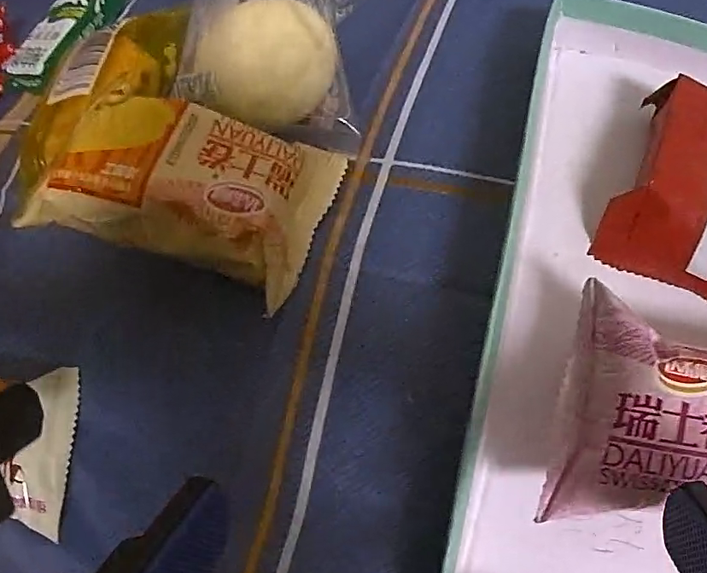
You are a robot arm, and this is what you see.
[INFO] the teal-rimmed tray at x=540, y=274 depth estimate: 15.6 cm
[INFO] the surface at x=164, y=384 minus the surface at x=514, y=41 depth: -2.7 cm
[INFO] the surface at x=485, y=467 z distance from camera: 13.8 cm
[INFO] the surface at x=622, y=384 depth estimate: 11.0 cm
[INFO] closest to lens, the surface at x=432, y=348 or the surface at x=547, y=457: The surface at x=547, y=457
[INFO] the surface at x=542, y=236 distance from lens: 16.1 cm
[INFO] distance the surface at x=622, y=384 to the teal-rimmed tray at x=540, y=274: 5.3 cm
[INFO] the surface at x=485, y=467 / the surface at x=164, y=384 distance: 10.9 cm
